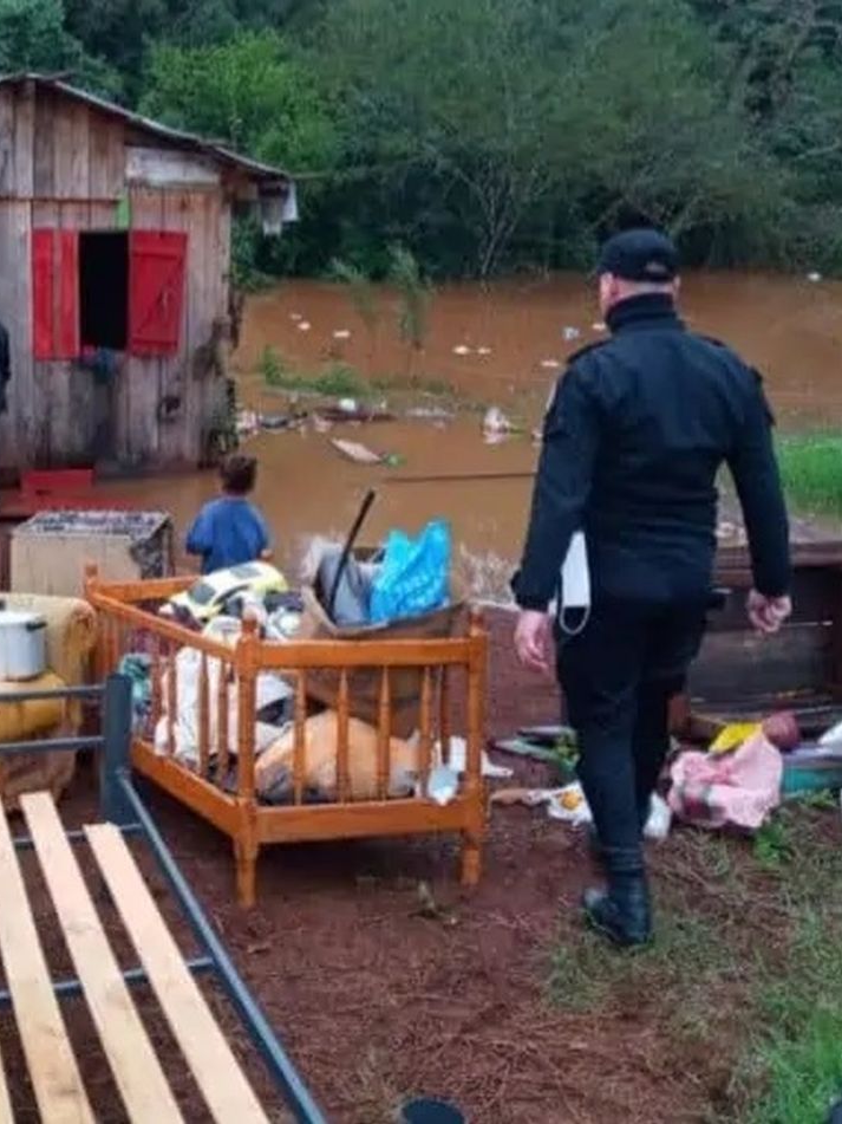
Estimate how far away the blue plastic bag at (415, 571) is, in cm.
542.2
